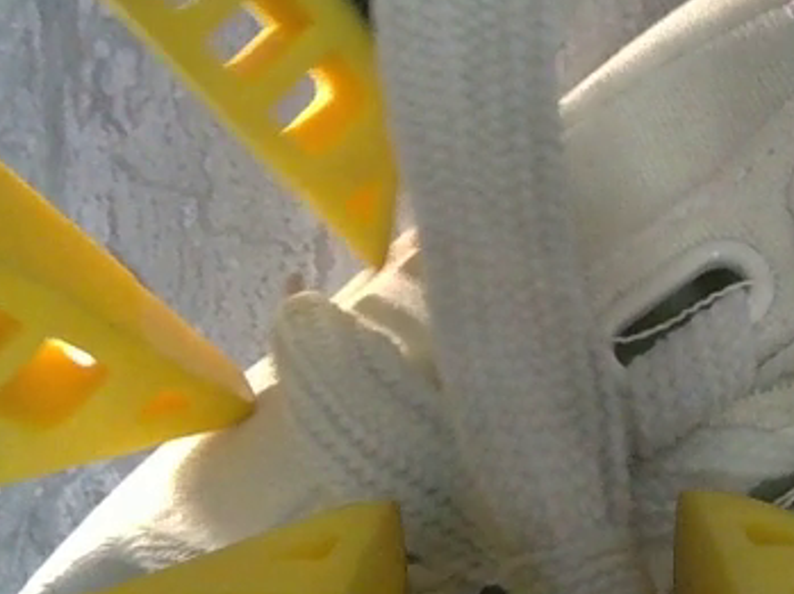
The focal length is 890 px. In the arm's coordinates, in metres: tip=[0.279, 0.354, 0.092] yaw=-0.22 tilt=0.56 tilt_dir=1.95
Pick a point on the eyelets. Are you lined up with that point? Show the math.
Eyelets: at (710, 294)
Where the gripper would land: (541, 537)
Offset right in the image ~ 0.016 m
Offset up in the image ~ 0.025 m
Image right, in the arm's axes = (cos(yaw), sin(yaw)) = (cos(-0.22), sin(-0.22)) = (0.976, -0.218)
Image up, in the arm's axes = (-sin(yaw), cos(yaw)) = (0.218, 0.976)
Move = offset right * image right + offset up * image up = 0.016 * (0.976, -0.218) + 0.025 * (0.218, 0.976) = (0.021, 0.021) m
New position = tip + move = (0.279, 0.354) + (0.021, 0.021) = (0.300, 0.375) m
Distance to move = sqrt(0.021**2 + 0.021**2) = 0.030 m
Lined up (within 0.02 m)? 0.030 >= 0.02, so no
